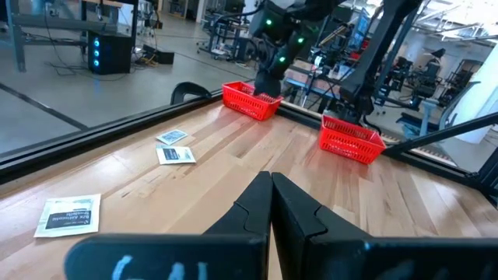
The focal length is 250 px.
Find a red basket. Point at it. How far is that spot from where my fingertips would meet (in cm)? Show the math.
Where the fingertips would meet: pixel (274, 186), depth ≈ 11.0 cm
Red basket: pixel (258, 106), depth ≈ 65.1 cm
Forward = object depth − fingertip depth = 65.1 − 11.0 = 54.1 cm
Right of the fingertips ≈ 0.9 cm
Down from the fingertips ≈ -11.3 cm
Straight-line distance = √(forward² + right² + down²) = √(54.1² + 0.9² + (-11.3)²) = 55.3 cm
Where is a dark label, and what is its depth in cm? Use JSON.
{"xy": [76, 218], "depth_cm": 25.9}
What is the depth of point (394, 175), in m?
0.570
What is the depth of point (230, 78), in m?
3.836
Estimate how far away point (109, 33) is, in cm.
278.2
